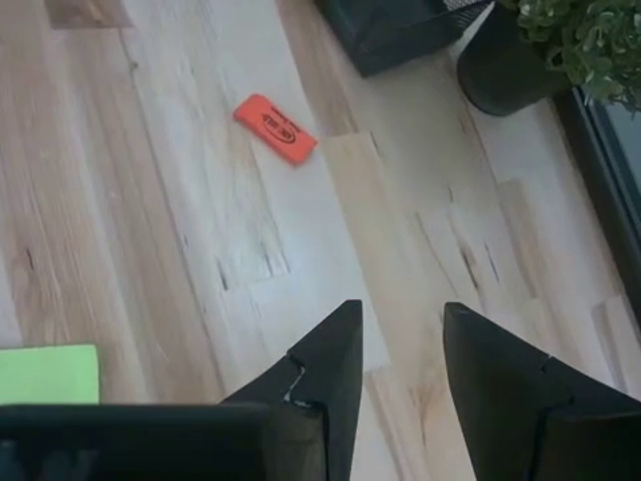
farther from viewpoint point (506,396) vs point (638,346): Point (638,346).
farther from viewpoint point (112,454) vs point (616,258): Point (616,258).
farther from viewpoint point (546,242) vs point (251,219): Point (546,242).
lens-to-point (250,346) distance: 10 inches.
